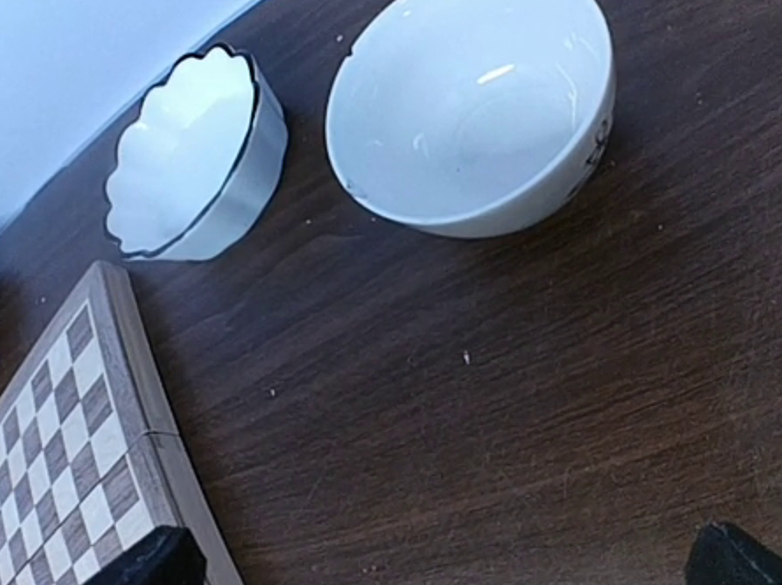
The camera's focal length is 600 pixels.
The plain white bowl located at column 471, row 99, left or right of the fingertips, and how much? Measure in centimetres. Answer in a sentence.
Answer: The left/right displacement of the plain white bowl located at column 471, row 99 relative to the tool tip is 1.3 cm right.
Which way to the scalloped white bowl located at column 194, row 180 from the tool tip, left or right? Answer in a sentence.
Answer: Relative to my fingers, the scalloped white bowl located at column 194, row 180 is on my left.
Which way is the board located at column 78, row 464, left or right of the gripper jaws? Answer in a sentence.
Answer: For alignment with the board, the direction of travel is left.
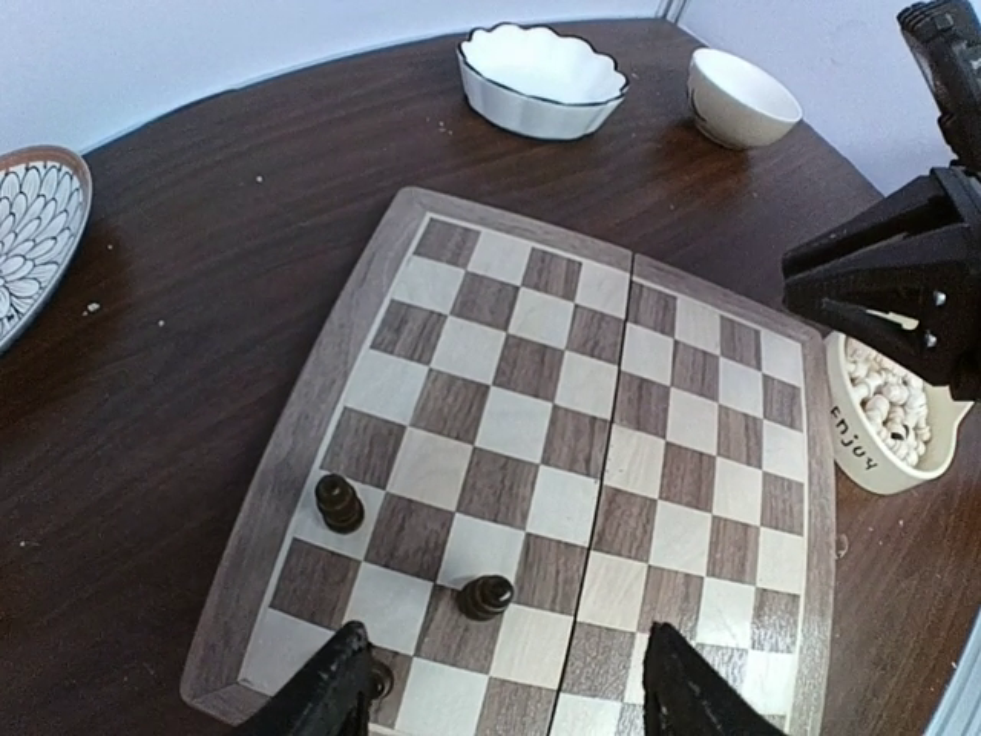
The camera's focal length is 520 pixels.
The checked wooden board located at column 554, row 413, left or right of the fingertips, and how much? Measure in centimetres. Answer in a sentence.
Answer: The left/right displacement of the checked wooden board relative to the tool tip is 1.9 cm right.
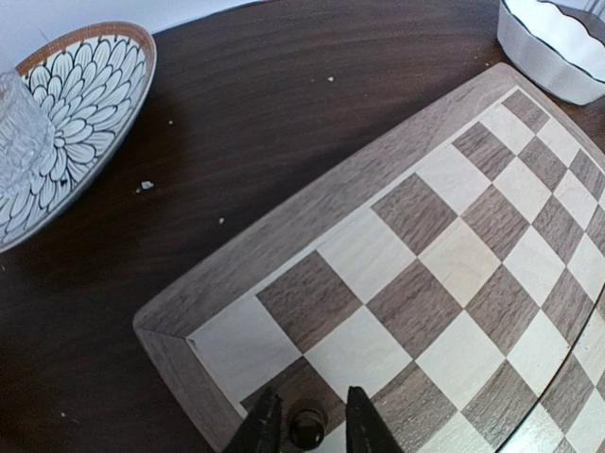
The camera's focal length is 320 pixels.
The flower-patterned dish located at column 89, row 79, left or right of the fingertips, and how much? Measure in centimetres. Answer in a sentence.
Answer: The left/right displacement of the flower-patterned dish located at column 89, row 79 relative to the tool tip is 18.3 cm left.
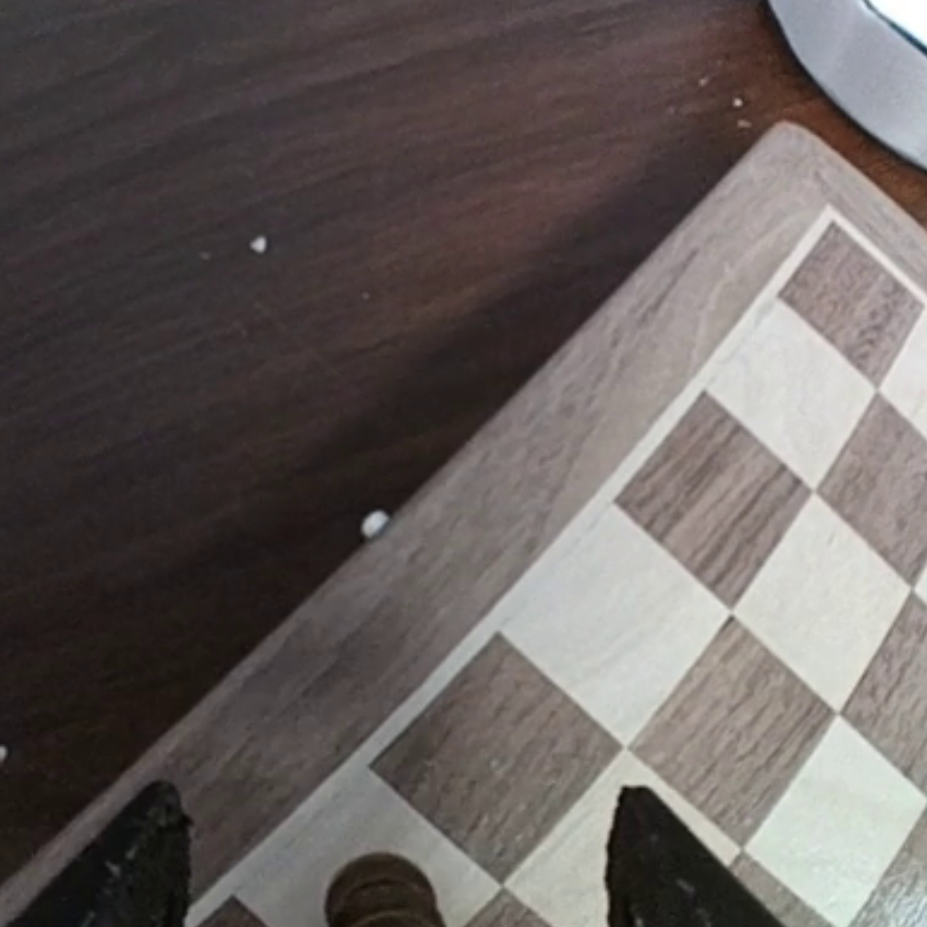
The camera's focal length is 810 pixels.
The patterned bowl located at column 916, row 8, left or right of the fingertips, and how much? Measure in centimetres. Answer in a sentence.
Answer: The left/right displacement of the patterned bowl located at column 916, row 8 relative to the tool tip is 19.0 cm right.
